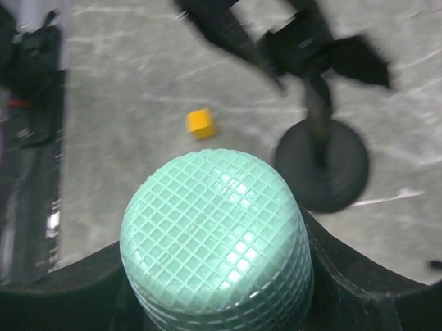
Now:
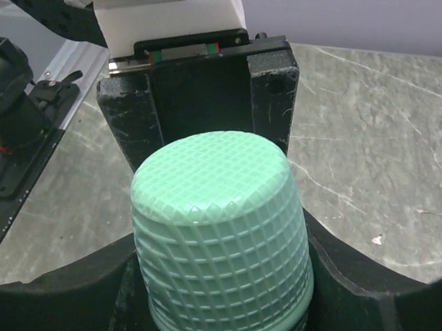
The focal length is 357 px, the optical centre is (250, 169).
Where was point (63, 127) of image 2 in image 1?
[62, 67]
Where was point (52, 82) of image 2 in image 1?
[31, 30]
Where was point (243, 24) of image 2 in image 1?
moved
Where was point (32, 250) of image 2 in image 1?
[89, 172]
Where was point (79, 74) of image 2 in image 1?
[53, 14]
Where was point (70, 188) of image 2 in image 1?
[96, 113]
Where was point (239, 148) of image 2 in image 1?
moved
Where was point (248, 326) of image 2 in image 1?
moved
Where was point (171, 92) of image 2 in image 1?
moved
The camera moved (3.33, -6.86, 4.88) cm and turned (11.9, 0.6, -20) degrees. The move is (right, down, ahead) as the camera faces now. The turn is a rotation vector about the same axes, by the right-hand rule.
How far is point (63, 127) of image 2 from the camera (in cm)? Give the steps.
Same point in image 1: (62, 67)
Lens distortion: small
Without the rotation = (62, 67) rotated by (-11.9, -0.6, 20) degrees = (99, 87)
Shift in y = 87 - 127 = -40 px
Pixels from centre = 87 - 169 = -82 px
Depth = (focal length * move down - pixels from centre * move ahead) / shift = (357 * (-6.86) - (-82) * 4.88) / (-40) = (-2449.02 - (-400.16)) / (-40) = -2048.86 / (-40) = 51.2 cm
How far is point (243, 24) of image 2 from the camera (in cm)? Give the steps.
Same point in image 1: it moved, so can't triangulate
Estimated depth ~ 15.5 cm
